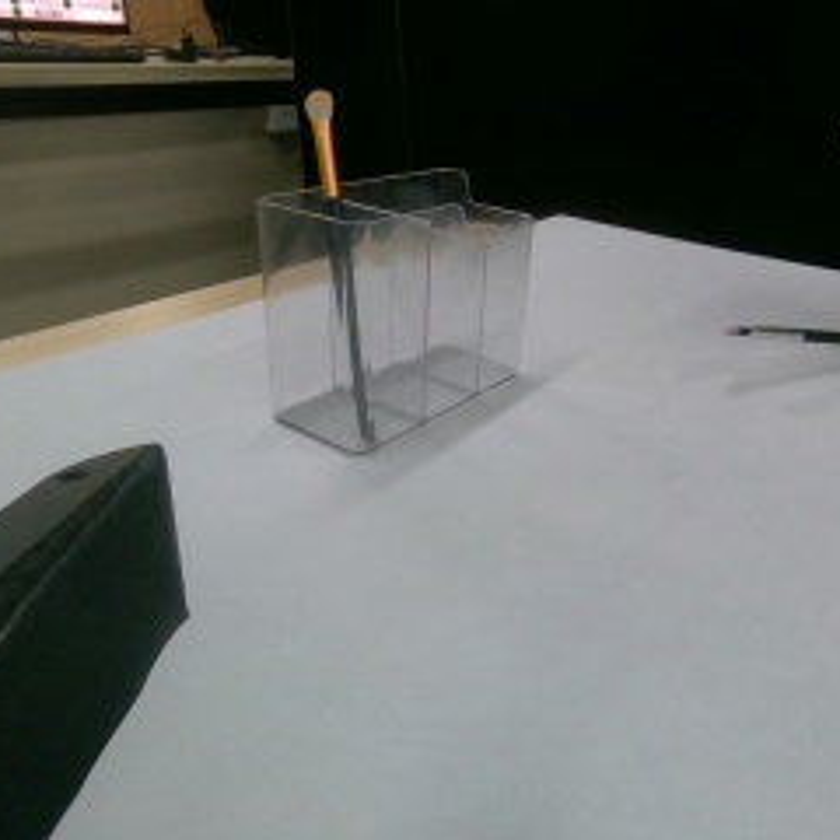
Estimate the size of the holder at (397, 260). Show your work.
Real span ≈ 12.5 cm
Edge pixels: (390, 177), (410, 428)
Apparent span = √((410 - 390)² + (428 - 177)²) = 252 px
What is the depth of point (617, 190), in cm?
135.2
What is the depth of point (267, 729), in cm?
20.0
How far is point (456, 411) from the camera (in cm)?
37.2
